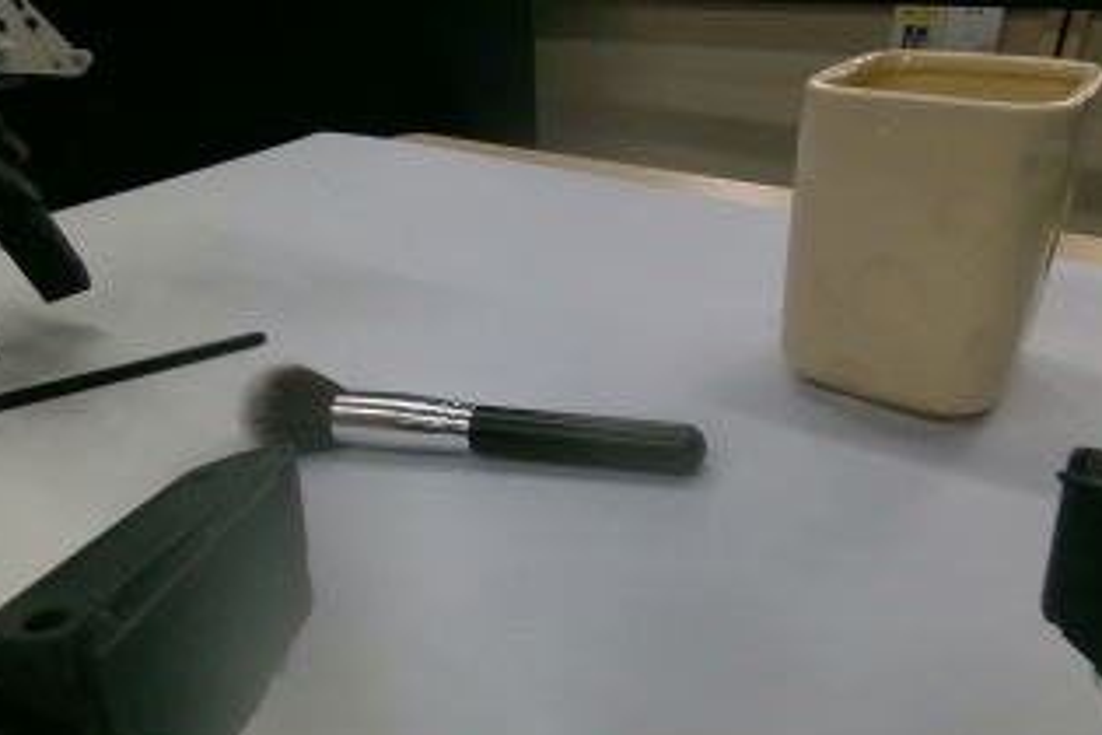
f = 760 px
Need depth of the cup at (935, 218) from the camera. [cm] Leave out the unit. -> 23.1
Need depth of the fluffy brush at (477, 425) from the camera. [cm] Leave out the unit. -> 25.9
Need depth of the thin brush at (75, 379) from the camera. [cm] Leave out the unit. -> 32.2
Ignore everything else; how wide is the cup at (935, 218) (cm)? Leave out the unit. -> 8.4
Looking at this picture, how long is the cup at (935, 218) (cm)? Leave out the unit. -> 13.2
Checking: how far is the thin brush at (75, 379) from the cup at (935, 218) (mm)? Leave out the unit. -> 343
